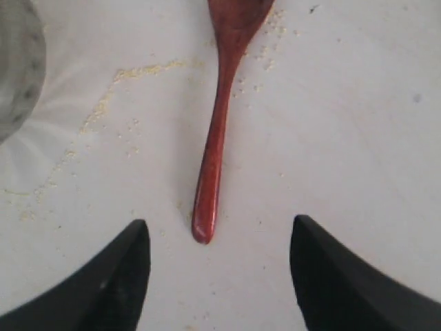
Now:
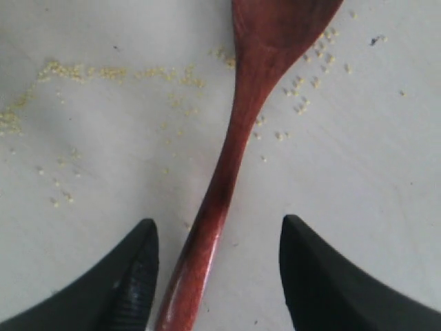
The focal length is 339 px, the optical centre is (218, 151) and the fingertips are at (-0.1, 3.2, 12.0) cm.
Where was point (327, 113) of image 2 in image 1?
[287, 65]
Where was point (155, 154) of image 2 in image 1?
[181, 115]
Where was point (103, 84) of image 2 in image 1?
[148, 77]
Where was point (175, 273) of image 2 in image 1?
[197, 185]
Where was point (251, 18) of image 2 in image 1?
[224, 15]
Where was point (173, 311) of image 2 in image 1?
[200, 212]
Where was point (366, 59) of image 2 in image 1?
[308, 23]
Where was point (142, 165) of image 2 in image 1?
[175, 124]
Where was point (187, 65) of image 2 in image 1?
[193, 54]
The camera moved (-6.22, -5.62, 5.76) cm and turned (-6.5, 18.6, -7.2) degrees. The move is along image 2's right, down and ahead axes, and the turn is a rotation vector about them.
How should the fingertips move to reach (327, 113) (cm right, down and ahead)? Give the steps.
Same point in image 1: (287, 65)
Lens distortion: small
Corrected for the turn = (287, 65) rotated by (6.5, -18.6, 7.2) degrees = (189, 27)
Shift in x = 189 − 327 = -138 px
Pixels from centre = 189 − 218 = -29 px
Depth = (focal length × move right − pixels from centre × move ahead) ÷ shift = (339 × (-6.22) − (-29) × 5.76) ÷ (-138) = (-2108.58 − (-167.04)) ÷ (-138) = -1941.54 ÷ (-138) = 14.1 cm
Right of the camera = (x − centre x) × depth ÷ focal length = (327 − 218) × 14.1 ÷ 339 = 4.5 cm
Down from the camera = (y − centre y) × depth ÷ focal length = (113 − 151) × 14.1 ÷ 339 = -1.6 cm
Offset = (right, down, depth) − fingertips = (4.5, -1.6, 14.1) − (-0.1, 3.2, 12.0) = (4.6, -4.8, 2.1) cm
Between the fingers? no
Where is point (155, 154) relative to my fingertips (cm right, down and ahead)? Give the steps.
Same point in image 1: (181, 115)
Lens distortion: small
Corrected for the turn = (181, 115) rotated by (6.5, -18.6, 7.2) degrees = (67, 58)
Shift in y = 58 − 154 = -96 px
Pixels from centre = 58 − 151 = -93 px
Depth = (focal length × move down − pixels from centre × move ahead) ÷ shift = (339 × (-5.62) − (-93) × 5.76) ÷ (-96) = (-1905.18 − (-535.68)) ÷ (-96) = -1369.5 ÷ (-96) = 14.3 cm
Right of the camera = (x − centre x) × depth ÷ focal length = (155 − 218) × 14.3 ÷ 339 = -2.7 cm
Down from the camera = (y − centre y) × depth ÷ focal length = (154 − 151) × 14.3 ÷ 339 = 0.1 cm
Offset = (right, down, depth) − fingertips = (-2.7, 0.1, 14.3) − (-0.1, 3.2, 12.0) = (-2.6, -3.1, 2.3) cm
Between the fingers? no
